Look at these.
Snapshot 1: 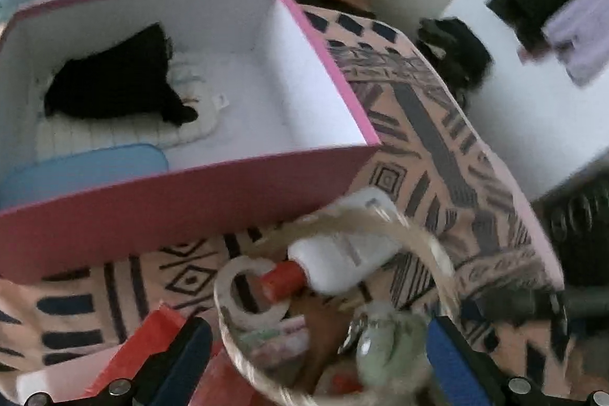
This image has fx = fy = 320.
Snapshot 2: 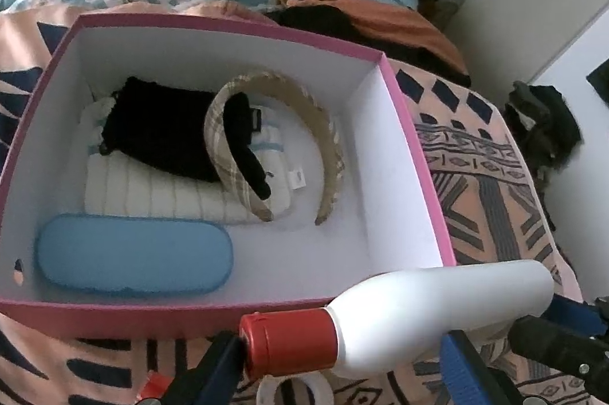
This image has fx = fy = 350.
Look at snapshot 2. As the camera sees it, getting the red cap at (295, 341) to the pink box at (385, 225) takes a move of 5.1 centimetres right, 4.8 centimetres up and 19.4 centimetres forward.
